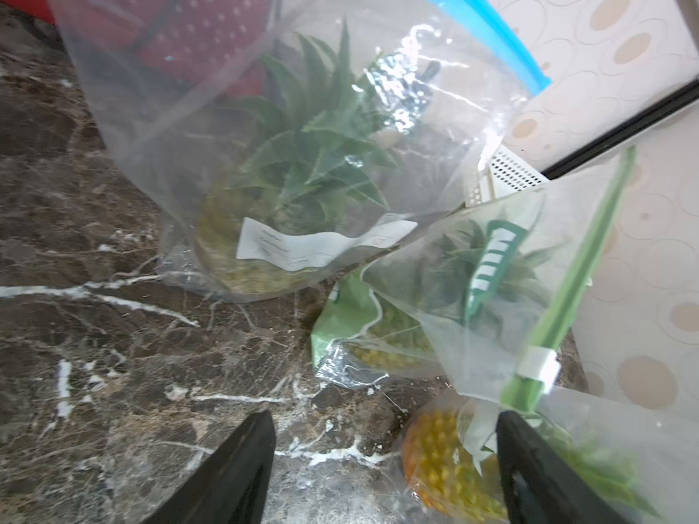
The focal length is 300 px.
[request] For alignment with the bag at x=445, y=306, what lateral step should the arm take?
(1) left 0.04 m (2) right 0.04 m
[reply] 2
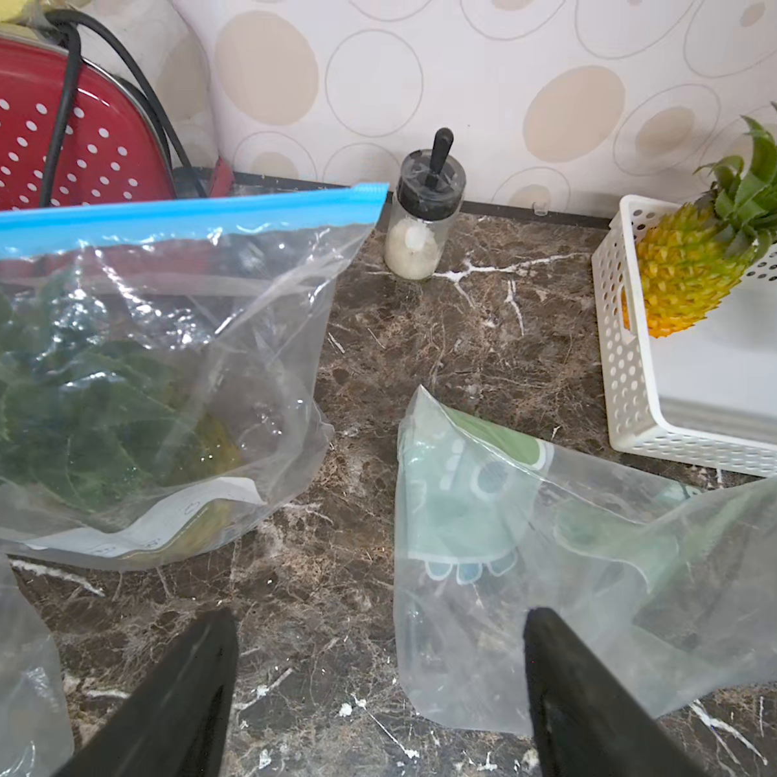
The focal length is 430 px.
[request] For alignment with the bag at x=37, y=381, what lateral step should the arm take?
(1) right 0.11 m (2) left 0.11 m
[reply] 2
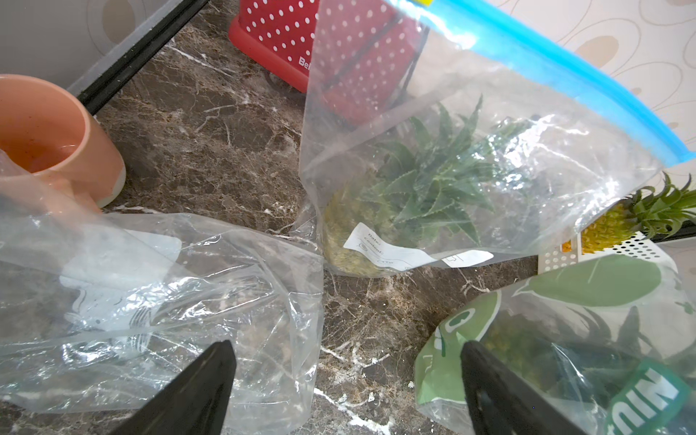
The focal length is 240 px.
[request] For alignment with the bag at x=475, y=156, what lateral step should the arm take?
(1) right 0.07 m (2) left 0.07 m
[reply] 1
